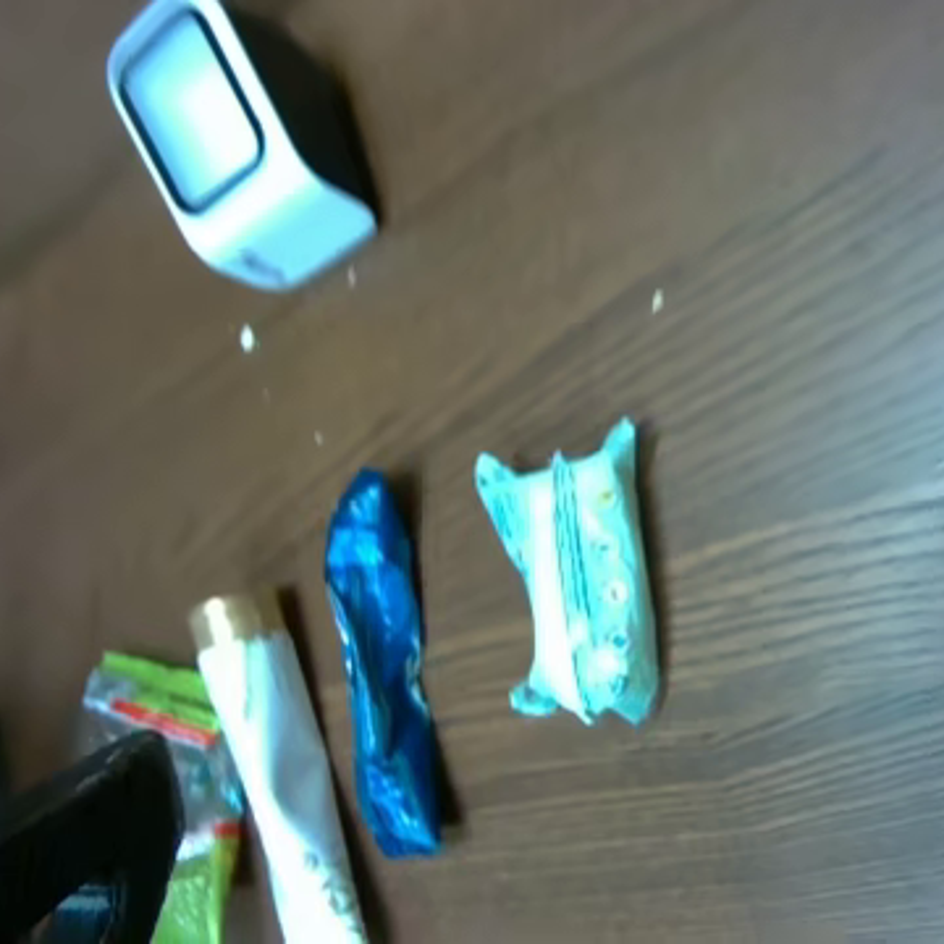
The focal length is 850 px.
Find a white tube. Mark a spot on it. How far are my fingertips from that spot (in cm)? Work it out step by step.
Where the fingertips would meet: pixel (583, 780), depth ≈ 9.5 cm
White tube: pixel (245, 651), depth ≈ 44.6 cm
Forward = object depth − fingertip depth = 44.6 − 9.5 = 35.1 cm
Right of the fingertips ≈ -17.8 cm
Down from the fingertips ≈ 6.2 cm
Straight-line distance = √(forward² + right² + down²) = √(35.1² + (-17.8)² + 6.2²) = 39.8 cm
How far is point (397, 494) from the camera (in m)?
0.443
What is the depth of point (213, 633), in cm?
44.9
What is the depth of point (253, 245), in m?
0.437
